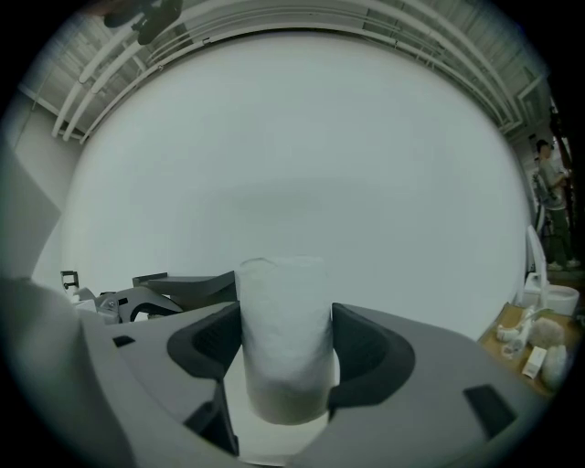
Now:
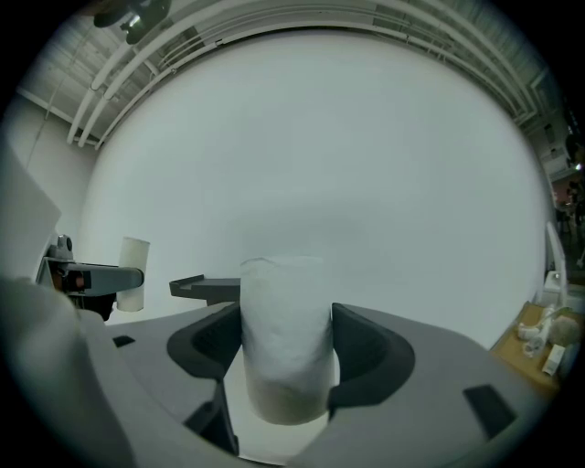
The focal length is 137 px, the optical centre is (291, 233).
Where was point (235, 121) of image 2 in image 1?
[203, 123]
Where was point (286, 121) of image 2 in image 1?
[249, 123]
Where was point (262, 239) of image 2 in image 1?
[216, 240]
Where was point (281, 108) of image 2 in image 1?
[246, 110]
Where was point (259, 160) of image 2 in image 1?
[218, 162]
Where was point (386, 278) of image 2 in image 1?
[339, 282]
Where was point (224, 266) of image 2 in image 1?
[183, 265]
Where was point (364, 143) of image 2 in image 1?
[323, 144]
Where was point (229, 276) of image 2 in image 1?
[188, 275]
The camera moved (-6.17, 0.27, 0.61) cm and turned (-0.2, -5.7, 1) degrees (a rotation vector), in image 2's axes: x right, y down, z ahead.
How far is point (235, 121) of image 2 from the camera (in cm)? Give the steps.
In image 1: (203, 123)
Lens distortion: too large to triangulate
Estimated depth ≈ 27.3 cm
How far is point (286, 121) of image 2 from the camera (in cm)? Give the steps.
In image 1: (249, 123)
Lens distortion: too large to triangulate
Estimated depth ≈ 25.4 cm
